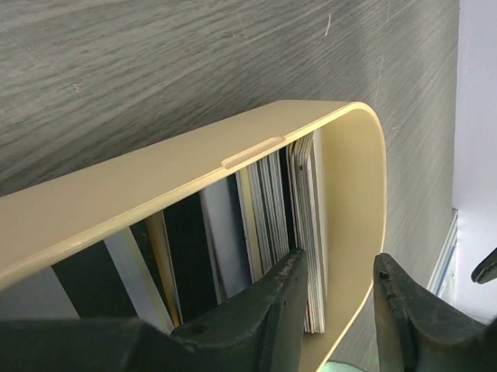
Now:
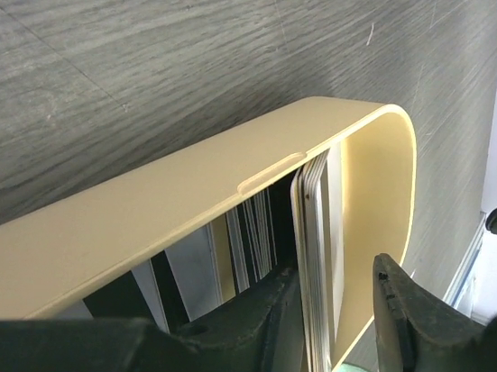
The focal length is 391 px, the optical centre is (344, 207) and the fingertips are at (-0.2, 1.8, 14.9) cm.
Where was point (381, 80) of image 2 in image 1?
[343, 72]
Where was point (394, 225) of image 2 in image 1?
[369, 219]
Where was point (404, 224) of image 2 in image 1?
[379, 218]
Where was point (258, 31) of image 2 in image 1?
[213, 15]
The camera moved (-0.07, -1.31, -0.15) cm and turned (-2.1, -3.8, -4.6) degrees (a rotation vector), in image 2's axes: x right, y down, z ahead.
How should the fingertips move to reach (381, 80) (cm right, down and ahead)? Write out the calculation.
Match in image 1: (343, 72)
Lens distortion: small
With the camera's turn undone = (343, 72) rotated by (2.1, 3.8, 4.6) degrees = (381, 57)
Shift in y = 57 − 80 = -23 px
Pixels from centre = 57 − 207 = -150 px
Depth = (focal length × move down − pixels from centre × move ahead) / shift = (391 × (-1.31) − (-150) × (-0.15)) / (-23) = (-512.21 − 22.5) / (-23) = -534.71 / (-23) = 23.2 cm
Right of the camera = (x − centre x) × depth / focal length = (381 − 344) × 23.2 / 391 = 2.2 cm
Down from the camera = (y − centre y) × depth / focal length = (80 − 207) × 23.2 / 391 = -7.5 cm
From the fingertips = (right, down, depth) − fingertips = (2.2, -7.5, 23.2) − (-0.2, 1.8, 14.9) = (2.4, -9.3, 8.3) cm
If I closed now, would that point be between the fingertips? no
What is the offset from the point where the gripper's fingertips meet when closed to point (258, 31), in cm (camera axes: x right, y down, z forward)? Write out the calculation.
Match in image 1: (213, 15)
Lens distortion: small
With the camera's turn undone = (213, 15) rotated by (2.1, 3.8, 4.6) degrees = (255, -8)
Shift in y = -8 − 31 = -39 px
Pixels from centre = -8 − 207 = -215 px
Depth = (focal length × move down − pixels from centre × move ahead) / shift = (391 × (-1.31) − (-215) × (-0.15)) / (-39) = (-512.21 − 32.25) / (-39) = -544.46 / (-39) = 14.0 cm
Right of the camera = (x − centre x) × depth / focal length = (258 − 344) × 14.0 / 391 = -3.1 cm
Down from the camera = (y − centre y) × depth / focal length = (31 − 207) × 14.0 / 391 = -6.3 cm
From the fingertips = (right, down, depth) − fingertips = (-3.1, -6.3, 14.0) − (-0.2, 1.8, 14.9) = (-2.9, -8.1, -0.9) cm
If I closed now, would that point be between the fingertips? no
